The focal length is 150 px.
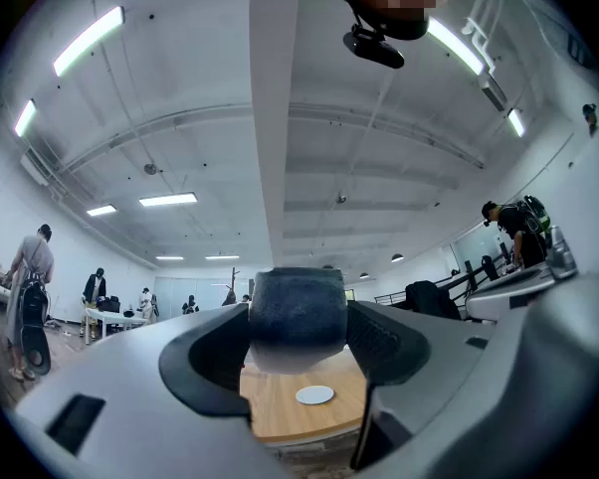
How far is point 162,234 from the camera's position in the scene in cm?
465.7

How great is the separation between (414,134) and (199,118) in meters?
3.795

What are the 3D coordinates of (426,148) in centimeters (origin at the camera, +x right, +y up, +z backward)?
(294.9, 208.2, -252.1)

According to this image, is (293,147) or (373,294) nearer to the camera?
(293,147)

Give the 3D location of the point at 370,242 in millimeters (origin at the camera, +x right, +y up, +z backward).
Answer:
(3551, -191, -7101)

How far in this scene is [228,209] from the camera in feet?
13.349

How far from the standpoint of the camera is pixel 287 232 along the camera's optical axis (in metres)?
5.546

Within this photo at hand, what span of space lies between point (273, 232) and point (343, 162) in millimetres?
2253

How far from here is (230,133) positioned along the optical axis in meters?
2.153

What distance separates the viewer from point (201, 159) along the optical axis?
2.502 metres

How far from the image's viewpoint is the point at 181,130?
184.3 cm

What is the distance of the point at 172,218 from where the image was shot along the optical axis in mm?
3984

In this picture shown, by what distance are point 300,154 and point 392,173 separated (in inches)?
96.39

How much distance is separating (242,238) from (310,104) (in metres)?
5.019

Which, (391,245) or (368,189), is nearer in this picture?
(368,189)

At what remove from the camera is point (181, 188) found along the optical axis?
3033mm

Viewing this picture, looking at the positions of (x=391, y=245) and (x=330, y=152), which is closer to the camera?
(x=330, y=152)
